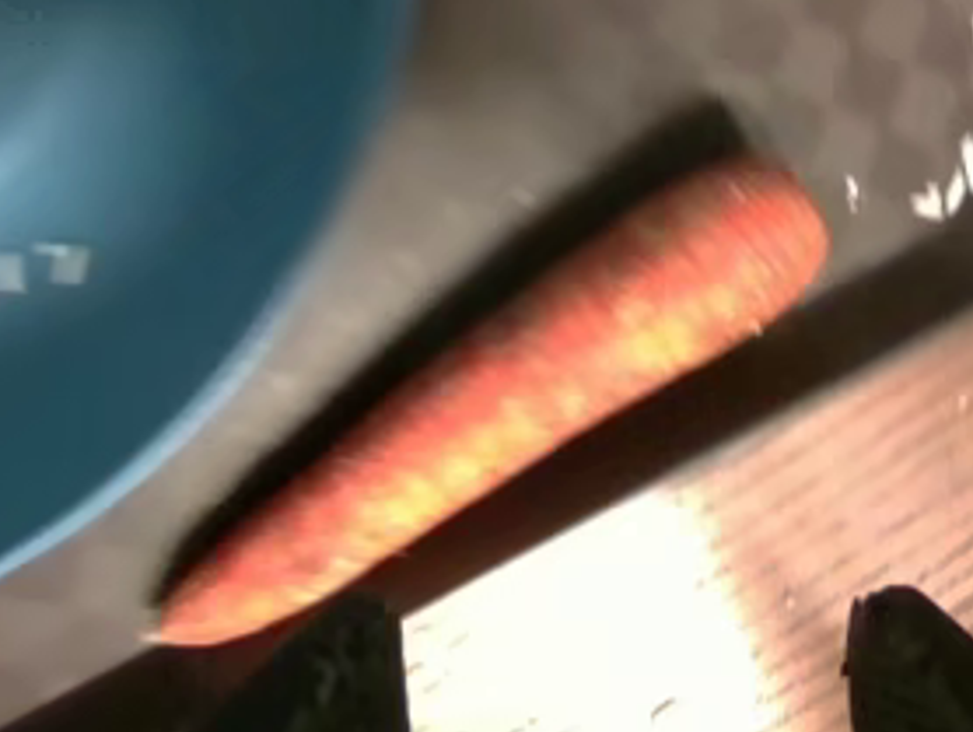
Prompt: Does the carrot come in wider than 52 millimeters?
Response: Nope.

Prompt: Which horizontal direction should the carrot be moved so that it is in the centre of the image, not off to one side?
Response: Left.

